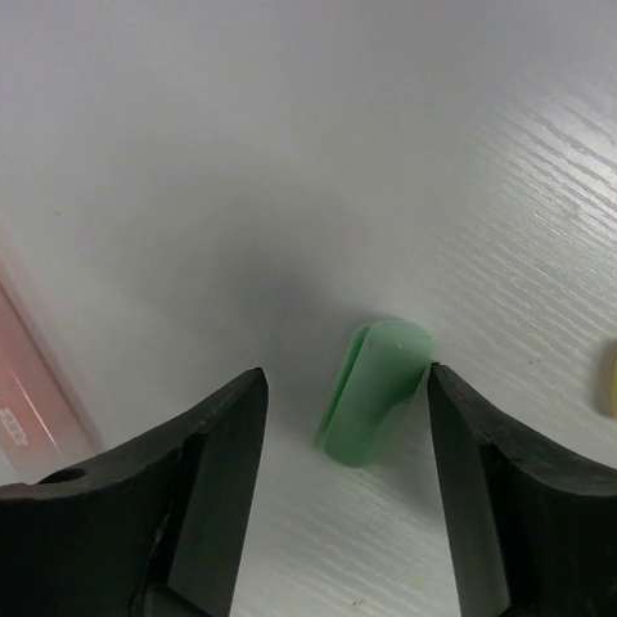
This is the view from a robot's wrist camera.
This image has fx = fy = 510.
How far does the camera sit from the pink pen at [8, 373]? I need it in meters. 0.152 m.
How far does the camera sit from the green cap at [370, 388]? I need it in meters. 0.142 m.
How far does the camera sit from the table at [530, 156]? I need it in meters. 0.135 m.
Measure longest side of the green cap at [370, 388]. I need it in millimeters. 47 mm.
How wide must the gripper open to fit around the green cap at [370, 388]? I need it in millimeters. 19 mm.
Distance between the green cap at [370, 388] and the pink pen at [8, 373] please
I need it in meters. 0.110 m.
